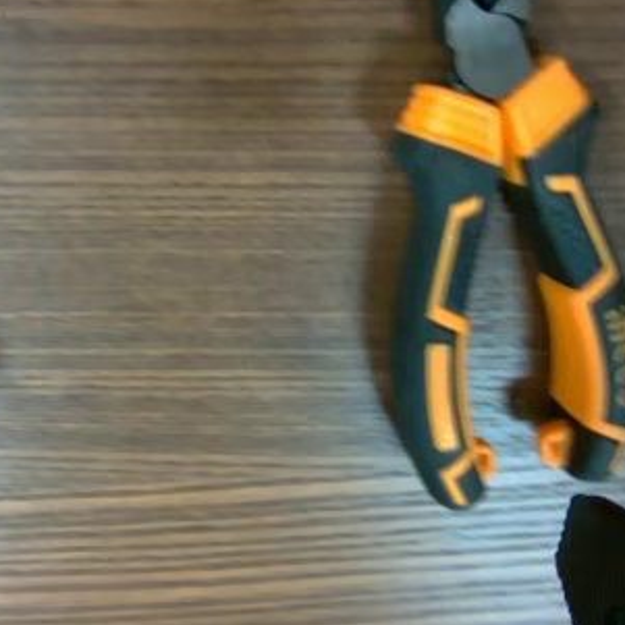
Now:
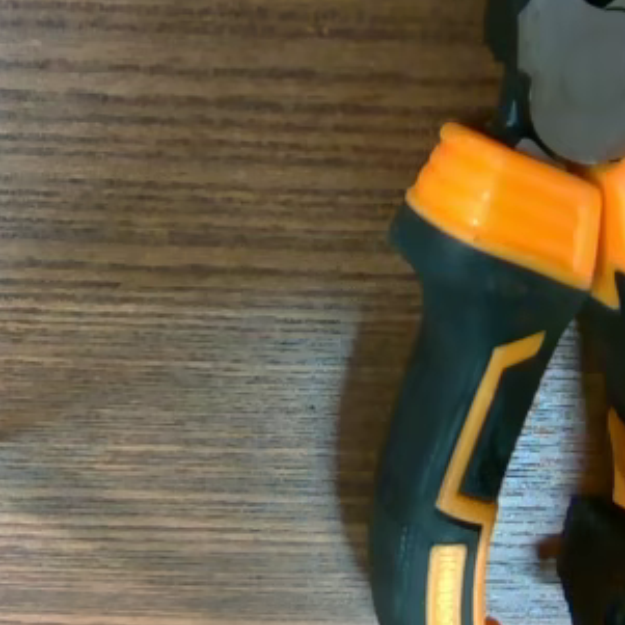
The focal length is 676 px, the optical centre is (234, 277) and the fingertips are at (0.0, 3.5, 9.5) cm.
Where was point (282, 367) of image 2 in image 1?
[328, 252]
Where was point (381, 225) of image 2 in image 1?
[385, 153]
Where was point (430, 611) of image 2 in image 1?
[429, 396]
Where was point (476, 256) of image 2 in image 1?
[436, 148]
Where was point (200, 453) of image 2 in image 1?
[276, 318]
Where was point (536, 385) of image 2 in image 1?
[480, 234]
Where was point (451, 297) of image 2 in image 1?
[424, 178]
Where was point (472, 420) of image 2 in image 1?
[444, 254]
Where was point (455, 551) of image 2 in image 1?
[441, 349]
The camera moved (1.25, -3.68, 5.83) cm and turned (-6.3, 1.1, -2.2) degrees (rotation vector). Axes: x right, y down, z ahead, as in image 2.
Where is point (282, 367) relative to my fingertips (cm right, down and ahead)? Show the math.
In image 1: (328, 252)
Lens distortion: small
With the camera's turn undone = (328, 252) rotated by (6.3, -1.1, 2.2) degrees = (318, 181)
Shift in y = 181 - 367 = -186 px
Pixels from centre = 181 - 277 = -96 px
Depth = (focal length * move down - pixels from centre * move ahead) / shift = (676 * (-3.68) - (-96) * 5.83) / (-186) = (-2487.68 - (-559.68)) / (-186) = -1928 / (-186) = 10.4 cm
Right of the camera = (x - centre x) * depth / focal length = (282 - 234) * 10.4 / 676 = 0.7 cm
Down from the camera = (y - centre y) * depth / focal length = (367 - 277) * 10.4 / 676 = 1.4 cm
Offset = (right, down, depth) - fingertips = (0.7, 1.4, 10.4) - (0.0, 3.5, 9.5) = (0.7, -2.1, 0.9) cm
Is that point where the fingertips would close? no
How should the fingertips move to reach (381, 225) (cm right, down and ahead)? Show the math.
In image 1: (385, 153)
Lens distortion: small
With the camera's turn undone = (385, 153) rotated by (6.3, -1.1, 2.2) degrees = (381, 81)
Shift in y = 81 - 225 = -144 px
Pixels from centre = 81 - 277 = -196 px
Depth = (focal length * move down - pixels from centre * move ahead) / shift = (676 * (-3.68) - (-196) * 5.83) / (-144) = (-2487.68 - (-1142.68)) / (-144) = -1345 / (-144) = 9.3 cm
Right of the camera = (x - centre x) * depth / focal length = (381 - 234) * 9.3 / 676 = 2.0 cm
Down from the camera = (y - centre y) * depth / focal length = (225 - 277) * 9.3 / 676 = -0.7 cm
Offset = (right, down, depth) - fingertips = (2.0, -0.7, 9.3) - (0.0, 3.5, 9.5) = (2.0, -4.2, -0.2) cm
Is that point where the fingertips would close? no
